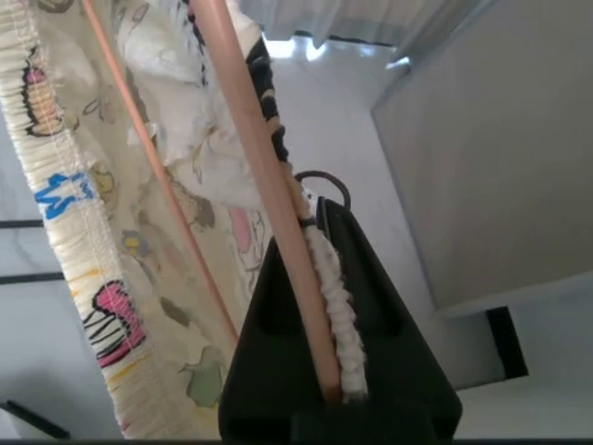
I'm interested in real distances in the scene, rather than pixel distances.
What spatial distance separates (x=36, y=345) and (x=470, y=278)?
117.6 centimetres

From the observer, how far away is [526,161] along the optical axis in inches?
41.26

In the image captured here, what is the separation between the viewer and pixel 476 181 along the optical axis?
117.8cm

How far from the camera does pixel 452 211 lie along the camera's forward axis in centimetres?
125.7

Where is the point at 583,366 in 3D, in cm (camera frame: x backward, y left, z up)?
(-115.0, -80.8, -40.6)

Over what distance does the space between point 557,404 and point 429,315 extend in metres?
0.408

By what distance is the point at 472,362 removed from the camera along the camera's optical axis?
136.6 centimetres

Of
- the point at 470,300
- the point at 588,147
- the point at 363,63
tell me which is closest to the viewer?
the point at 588,147

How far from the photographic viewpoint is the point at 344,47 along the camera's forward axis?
1561mm

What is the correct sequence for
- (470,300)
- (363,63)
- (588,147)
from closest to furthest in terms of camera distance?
1. (588,147)
2. (470,300)
3. (363,63)

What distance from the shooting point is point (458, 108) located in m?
1.215

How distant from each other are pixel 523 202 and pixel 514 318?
1.577ft

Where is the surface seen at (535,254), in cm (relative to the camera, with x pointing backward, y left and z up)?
(-103.8, -60.7, -8.0)

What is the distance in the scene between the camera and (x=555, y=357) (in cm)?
122.5

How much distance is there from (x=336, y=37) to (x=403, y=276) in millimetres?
949

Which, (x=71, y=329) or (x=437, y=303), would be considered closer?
(x=71, y=329)

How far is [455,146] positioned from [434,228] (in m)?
0.266

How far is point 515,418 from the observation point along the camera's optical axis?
1092 mm

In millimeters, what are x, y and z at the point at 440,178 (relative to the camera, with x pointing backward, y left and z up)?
(-1287, -454, 141)

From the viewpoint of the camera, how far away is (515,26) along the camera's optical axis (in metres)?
1.052

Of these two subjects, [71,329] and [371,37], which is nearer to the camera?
[71,329]

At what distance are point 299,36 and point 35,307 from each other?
1.249 metres

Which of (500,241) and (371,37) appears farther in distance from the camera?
(371,37)
